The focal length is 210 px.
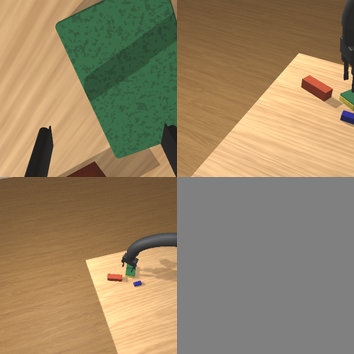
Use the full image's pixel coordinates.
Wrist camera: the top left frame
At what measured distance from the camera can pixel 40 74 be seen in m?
0.156

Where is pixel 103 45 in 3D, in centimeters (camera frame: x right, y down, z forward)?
(0.9, -2.6, 12.5)

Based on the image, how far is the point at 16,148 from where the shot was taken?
17.4cm

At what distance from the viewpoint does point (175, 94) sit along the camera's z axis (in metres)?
0.133

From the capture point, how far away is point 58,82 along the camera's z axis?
0.158m

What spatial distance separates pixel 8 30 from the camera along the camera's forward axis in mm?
147

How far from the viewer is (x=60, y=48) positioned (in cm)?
15.1

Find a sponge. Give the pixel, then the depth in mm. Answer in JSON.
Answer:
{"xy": [134, 66], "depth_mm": 128}

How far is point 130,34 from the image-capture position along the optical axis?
123 millimetres

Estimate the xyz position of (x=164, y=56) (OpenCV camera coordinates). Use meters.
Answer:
(0.046, -0.019, 0.126)

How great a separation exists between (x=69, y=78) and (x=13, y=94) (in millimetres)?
47

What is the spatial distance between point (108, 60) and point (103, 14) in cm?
2.6

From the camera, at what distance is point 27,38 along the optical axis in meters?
0.149
